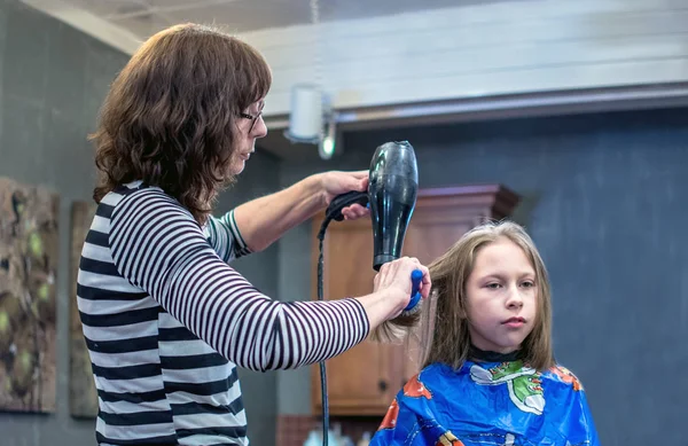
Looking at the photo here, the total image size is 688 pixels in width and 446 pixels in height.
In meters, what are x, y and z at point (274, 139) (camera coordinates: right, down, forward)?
(-0.39, -0.47, 5.12)

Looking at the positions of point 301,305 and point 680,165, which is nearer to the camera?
point 301,305

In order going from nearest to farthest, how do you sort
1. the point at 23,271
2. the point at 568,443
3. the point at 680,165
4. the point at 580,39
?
the point at 568,443 < the point at 23,271 < the point at 580,39 < the point at 680,165

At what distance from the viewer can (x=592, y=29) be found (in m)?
4.20

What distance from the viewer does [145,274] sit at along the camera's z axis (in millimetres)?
1092

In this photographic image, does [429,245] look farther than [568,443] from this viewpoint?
Yes

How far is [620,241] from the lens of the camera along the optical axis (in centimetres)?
502

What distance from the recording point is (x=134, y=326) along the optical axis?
1166 mm

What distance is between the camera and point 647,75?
4.13m

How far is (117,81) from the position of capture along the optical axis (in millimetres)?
1278

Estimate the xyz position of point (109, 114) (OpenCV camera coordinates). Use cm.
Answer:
(-33, -15, 126)

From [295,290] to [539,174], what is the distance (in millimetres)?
1662

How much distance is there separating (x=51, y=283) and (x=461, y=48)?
2.18 m

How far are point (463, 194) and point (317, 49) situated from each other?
105 cm

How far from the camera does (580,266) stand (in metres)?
5.08

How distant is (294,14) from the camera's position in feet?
14.5

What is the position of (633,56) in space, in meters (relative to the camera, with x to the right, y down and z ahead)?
(1.32, -0.76, 4.14)

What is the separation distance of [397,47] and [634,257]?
69.7 inches

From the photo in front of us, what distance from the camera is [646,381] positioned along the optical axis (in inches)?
192

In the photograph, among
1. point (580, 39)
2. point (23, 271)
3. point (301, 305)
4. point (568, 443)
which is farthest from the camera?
point (580, 39)

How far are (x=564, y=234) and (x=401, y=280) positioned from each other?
13.5 ft

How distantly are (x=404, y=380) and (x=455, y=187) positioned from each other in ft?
3.43

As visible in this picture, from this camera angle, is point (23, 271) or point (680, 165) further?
point (680, 165)
